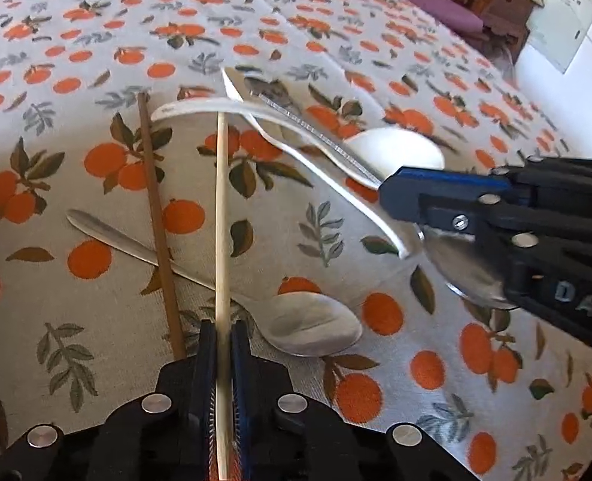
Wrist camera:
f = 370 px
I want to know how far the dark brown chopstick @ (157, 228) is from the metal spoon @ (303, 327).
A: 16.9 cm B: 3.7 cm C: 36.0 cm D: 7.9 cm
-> D
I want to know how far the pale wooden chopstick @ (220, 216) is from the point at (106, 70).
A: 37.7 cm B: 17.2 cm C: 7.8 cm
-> B
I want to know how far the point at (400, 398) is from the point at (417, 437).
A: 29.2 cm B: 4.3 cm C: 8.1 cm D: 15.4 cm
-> C
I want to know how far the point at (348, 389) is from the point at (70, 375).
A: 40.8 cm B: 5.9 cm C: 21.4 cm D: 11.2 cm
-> D
